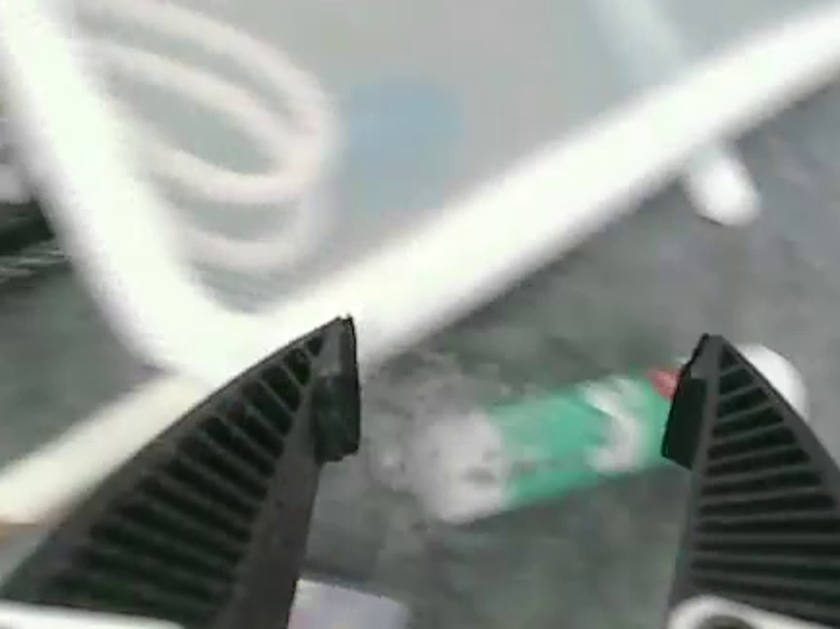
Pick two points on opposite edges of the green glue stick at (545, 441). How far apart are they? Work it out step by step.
Real span ≈ 2.0 cm
Edge pixels: (535, 397), (559, 496)
Apparent span = √((559 − 535)² + (496 − 397)²) = 102 px
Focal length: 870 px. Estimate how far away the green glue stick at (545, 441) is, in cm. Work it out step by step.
Depth = focal length × real span / apparent span = 870 × 2.0 / 102 = 17.1 cm
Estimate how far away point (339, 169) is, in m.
0.18
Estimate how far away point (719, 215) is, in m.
0.21
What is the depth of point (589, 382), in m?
0.19
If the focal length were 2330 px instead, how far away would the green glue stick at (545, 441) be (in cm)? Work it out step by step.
Depth = focal length × real span / apparent span = 2330 × 2.0 / 102 = 45.7 cm
